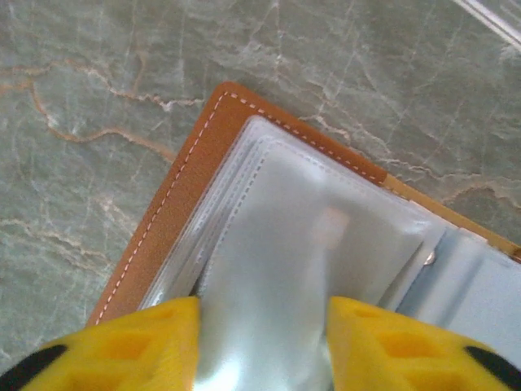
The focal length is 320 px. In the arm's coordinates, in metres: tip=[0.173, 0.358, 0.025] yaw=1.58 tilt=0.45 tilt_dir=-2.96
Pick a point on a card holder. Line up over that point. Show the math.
Card holder: at (183, 204)
Going straight down, the gripper lands at: (265, 311)
Gap right in the picture: about -0.027 m
Gap up in the picture: about 0.031 m
Picture right, in the arm's axes = (cos(yaw), sin(yaw)) = (cos(1.58), sin(1.58)) = (-0.009, 1.000)
Picture up, in the arm's axes = (-sin(yaw), cos(yaw)) = (-1.000, -0.009)
Move = gap right * picture right + gap up * picture up = -0.027 * (-0.009, 1.000) + 0.031 * (-1.000, -0.009) = (-0.031, -0.027) m
Target = tip + move = (0.173, 0.358) + (-0.031, -0.027) = (0.142, 0.331) m
Distance to move = sqrt((-0.031)^2 + (-0.027)^2) = 0.041 m
Lined up before moving (within 0.02 m)? 0.041 >= 0.02, so no
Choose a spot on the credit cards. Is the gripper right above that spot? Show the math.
Credit cards: at (317, 252)
Going straight down, the gripper lands at: (265, 311)
Gap right in the picture: about 0.015 m
Gap up in the picture: about 0.018 m
Picture right, in the arm's axes = (cos(yaw), sin(yaw)) = (cos(1.58), sin(1.58)) = (-0.009, 1.000)
Picture up, in the arm's axes = (-sin(yaw), cos(yaw)) = (-1.000, -0.009)
Move = gap right * picture right + gap up * picture up = 0.015 * (-0.009, 1.000) + 0.018 * (-1.000, -0.009) = (-0.018, 0.015) m
Target = tip + move = (0.173, 0.358) + (-0.018, 0.015) = (0.155, 0.373) m
Distance to move = sqrt((-0.018)^2 + 0.015^2) = 0.023 m
Lined up (within 0.02 m)? 0.023 >= 0.02, so no
